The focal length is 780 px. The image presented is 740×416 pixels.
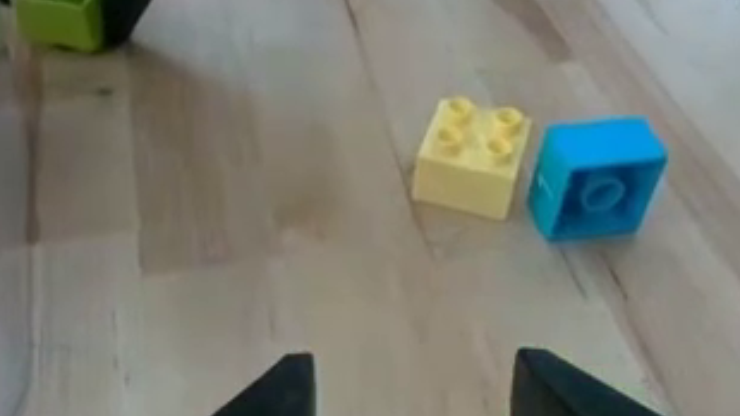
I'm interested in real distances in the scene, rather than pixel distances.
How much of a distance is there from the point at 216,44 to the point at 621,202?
170 millimetres

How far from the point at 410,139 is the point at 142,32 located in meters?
0.125

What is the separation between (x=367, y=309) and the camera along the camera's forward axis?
0.225 meters

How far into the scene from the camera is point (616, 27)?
1.108 feet

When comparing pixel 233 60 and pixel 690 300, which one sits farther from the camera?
pixel 233 60

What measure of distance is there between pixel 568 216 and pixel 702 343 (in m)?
0.054

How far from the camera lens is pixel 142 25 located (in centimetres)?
32.2

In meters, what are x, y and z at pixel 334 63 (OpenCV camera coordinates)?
(-0.015, -0.057, 0.309)

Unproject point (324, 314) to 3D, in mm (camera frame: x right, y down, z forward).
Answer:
(-13, 31, 223)

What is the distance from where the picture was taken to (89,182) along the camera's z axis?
0.842 ft

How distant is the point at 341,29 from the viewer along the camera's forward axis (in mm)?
327

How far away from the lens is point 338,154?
0.272 metres

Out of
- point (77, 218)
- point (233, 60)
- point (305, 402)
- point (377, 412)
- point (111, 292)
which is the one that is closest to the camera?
point (305, 402)

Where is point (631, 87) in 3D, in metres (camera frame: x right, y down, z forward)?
(0.101, -0.047, 0.307)

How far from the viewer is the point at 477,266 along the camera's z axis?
9.38 inches

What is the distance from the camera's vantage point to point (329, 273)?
0.234 meters

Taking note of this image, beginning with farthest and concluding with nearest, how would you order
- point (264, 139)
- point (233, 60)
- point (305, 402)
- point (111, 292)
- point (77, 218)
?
point (233, 60) > point (264, 139) > point (77, 218) > point (111, 292) > point (305, 402)

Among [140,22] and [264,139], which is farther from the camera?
[140,22]

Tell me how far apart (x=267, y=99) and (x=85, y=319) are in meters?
0.113

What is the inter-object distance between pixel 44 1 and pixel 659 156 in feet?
0.743

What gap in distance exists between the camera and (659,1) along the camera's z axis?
1.159ft

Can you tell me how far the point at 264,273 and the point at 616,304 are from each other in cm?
10.5

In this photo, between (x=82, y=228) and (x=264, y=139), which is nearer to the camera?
(x=82, y=228)
